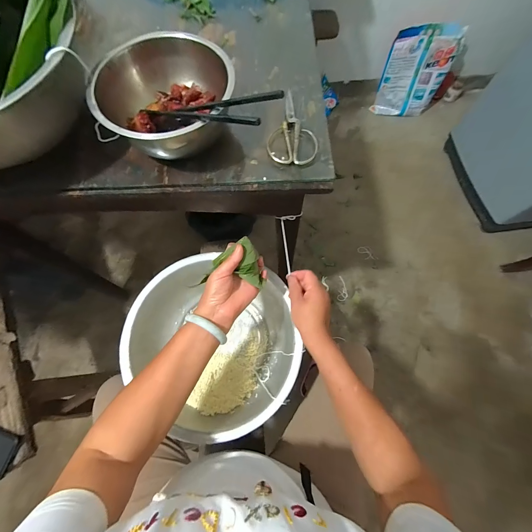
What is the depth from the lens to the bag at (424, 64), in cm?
127.6
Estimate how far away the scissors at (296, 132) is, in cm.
40.8
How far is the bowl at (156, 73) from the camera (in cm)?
36.6
